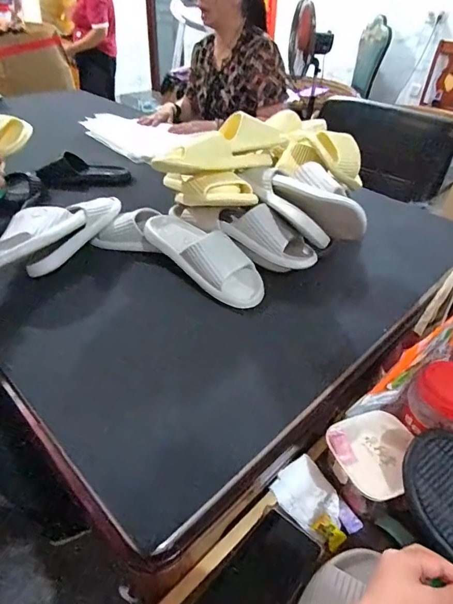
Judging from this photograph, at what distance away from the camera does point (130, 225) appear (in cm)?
75.1

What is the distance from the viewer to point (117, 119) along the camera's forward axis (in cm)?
143.9

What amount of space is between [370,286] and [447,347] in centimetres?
18.7

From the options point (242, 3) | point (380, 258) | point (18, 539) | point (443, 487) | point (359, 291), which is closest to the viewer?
point (443, 487)

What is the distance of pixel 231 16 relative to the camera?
4.479 feet

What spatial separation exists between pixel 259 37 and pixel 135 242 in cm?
103.7

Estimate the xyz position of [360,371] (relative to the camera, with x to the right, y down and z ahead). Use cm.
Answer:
(19.9, 10.3, 58.8)

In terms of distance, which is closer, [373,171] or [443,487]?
[443,487]

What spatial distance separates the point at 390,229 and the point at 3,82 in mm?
2473

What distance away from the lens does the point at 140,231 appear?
755 mm

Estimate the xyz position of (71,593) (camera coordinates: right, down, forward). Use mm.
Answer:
(-381, 714, 974)

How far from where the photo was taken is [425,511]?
0.436 meters

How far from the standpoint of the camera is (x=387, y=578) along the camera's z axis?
351mm

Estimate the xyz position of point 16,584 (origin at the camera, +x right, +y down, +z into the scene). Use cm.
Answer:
(-49.0, 65.9, 92.8)

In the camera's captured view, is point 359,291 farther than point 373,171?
No

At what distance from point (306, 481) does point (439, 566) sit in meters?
0.187

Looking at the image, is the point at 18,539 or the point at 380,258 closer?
the point at 380,258

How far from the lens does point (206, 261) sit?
0.653 m

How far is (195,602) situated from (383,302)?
1.649 ft

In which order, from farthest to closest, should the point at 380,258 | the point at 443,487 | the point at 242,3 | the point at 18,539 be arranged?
the point at 242,3 > the point at 18,539 > the point at 380,258 > the point at 443,487

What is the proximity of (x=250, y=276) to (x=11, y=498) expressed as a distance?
0.784 meters

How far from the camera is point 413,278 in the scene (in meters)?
0.777

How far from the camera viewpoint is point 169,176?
861 millimetres
